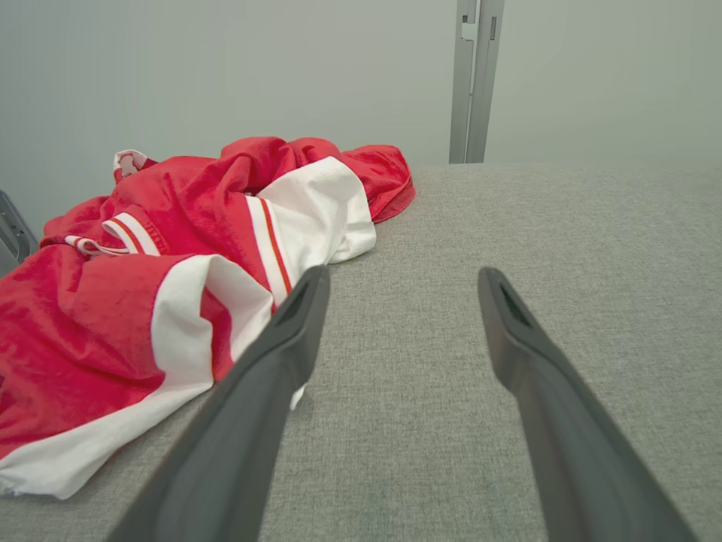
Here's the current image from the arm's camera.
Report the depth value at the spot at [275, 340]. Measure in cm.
7.9

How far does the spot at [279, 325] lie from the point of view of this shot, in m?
0.084

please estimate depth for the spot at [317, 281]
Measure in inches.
3.8

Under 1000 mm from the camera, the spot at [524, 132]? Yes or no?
yes

